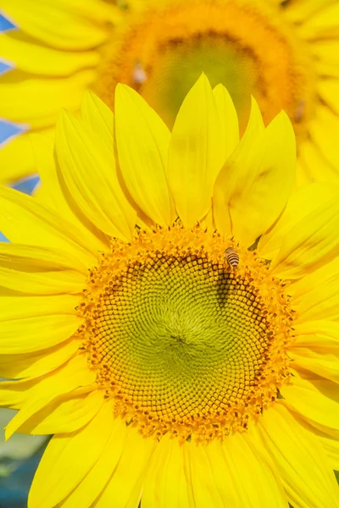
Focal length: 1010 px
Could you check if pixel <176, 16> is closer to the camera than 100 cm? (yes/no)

yes

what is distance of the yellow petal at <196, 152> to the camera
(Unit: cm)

40.2 cm

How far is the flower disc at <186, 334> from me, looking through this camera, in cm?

41.7 cm

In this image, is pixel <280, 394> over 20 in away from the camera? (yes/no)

no

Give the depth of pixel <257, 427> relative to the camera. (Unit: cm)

42.6 cm

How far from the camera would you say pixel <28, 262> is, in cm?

41.1 cm

